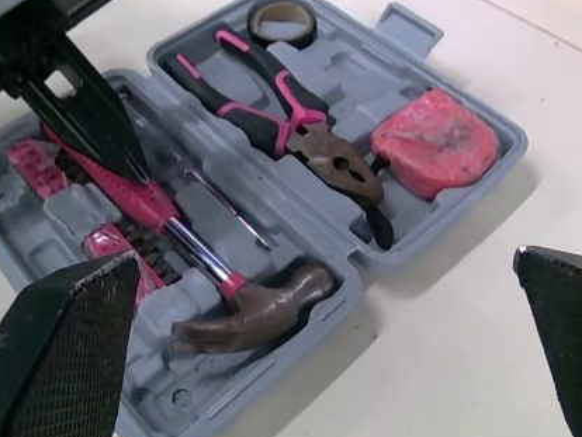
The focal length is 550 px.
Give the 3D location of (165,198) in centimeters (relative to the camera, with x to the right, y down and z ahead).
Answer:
(-6.3, -1.0, 27.1)

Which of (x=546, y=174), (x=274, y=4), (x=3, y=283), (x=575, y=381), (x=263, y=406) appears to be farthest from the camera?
(x=274, y=4)

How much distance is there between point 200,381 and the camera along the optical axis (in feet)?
0.737

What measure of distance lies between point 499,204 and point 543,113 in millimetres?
81

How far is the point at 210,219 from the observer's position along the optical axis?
0.877ft

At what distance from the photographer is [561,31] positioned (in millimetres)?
373

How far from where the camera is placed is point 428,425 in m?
0.224

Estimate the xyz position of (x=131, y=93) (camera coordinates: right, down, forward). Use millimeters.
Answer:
(-93, -73, 315)

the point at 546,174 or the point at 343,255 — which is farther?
the point at 546,174

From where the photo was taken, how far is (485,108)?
30.3 centimetres

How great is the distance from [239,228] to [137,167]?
0.057 m

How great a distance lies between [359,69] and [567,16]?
0.170 m

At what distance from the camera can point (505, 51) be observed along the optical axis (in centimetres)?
35.9

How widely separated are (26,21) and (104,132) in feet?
0.183

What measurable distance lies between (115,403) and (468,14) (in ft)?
1.219

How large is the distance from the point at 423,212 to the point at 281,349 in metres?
0.103

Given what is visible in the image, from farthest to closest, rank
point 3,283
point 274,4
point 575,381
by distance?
point 274,4 > point 3,283 > point 575,381

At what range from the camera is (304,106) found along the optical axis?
1.007 ft

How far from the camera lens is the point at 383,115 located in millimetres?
306

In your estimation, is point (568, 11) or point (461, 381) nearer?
point (461, 381)

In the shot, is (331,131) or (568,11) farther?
(568,11)

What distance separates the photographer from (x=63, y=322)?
0.226 ft

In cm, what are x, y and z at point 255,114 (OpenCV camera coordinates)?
(-2.0, -5.8, 30.3)
